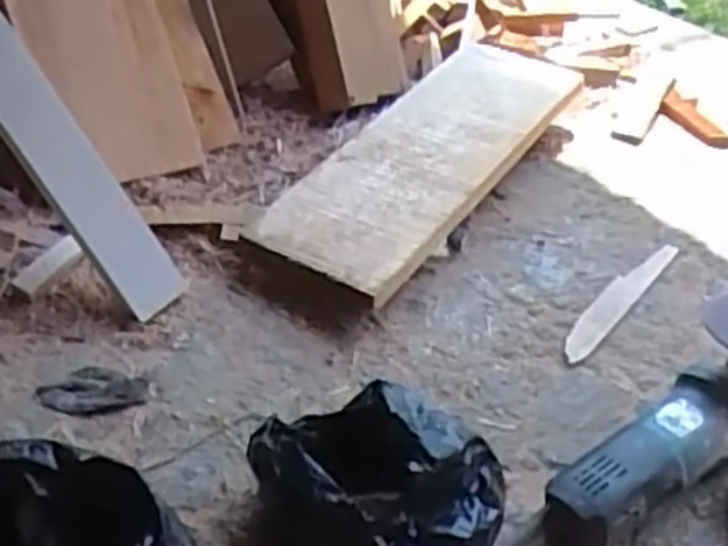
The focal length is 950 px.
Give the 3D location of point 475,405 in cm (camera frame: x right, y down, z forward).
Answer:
(9.8, 11.6, 84.9)

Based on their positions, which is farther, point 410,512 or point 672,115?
point 672,115

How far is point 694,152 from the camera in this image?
123.1 cm

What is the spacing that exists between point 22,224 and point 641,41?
97.3 centimetres

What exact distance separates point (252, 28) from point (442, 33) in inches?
11.49

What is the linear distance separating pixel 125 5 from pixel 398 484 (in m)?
0.665

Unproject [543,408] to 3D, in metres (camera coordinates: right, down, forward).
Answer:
(0.158, 0.120, 0.854)

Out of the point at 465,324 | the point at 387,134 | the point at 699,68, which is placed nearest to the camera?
the point at 465,324

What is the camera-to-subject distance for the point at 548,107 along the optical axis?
1.144m

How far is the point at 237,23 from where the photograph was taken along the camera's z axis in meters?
1.200

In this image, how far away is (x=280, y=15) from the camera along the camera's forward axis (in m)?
1.221

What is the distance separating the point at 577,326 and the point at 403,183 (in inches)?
9.27

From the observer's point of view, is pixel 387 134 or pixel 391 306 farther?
pixel 387 134

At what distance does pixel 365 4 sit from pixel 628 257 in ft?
1.595

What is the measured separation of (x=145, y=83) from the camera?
1.066m

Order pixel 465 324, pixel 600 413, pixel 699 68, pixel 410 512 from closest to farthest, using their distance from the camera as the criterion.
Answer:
pixel 410 512, pixel 600 413, pixel 465 324, pixel 699 68

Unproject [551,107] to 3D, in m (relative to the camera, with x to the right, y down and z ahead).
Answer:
(0.223, -0.197, 1.144)

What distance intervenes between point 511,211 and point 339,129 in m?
0.233

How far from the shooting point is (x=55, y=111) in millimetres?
853

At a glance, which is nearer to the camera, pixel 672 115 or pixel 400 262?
pixel 400 262

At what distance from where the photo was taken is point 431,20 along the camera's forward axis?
4.360 ft

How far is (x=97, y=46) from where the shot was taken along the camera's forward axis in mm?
1053

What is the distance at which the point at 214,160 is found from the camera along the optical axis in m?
1.110
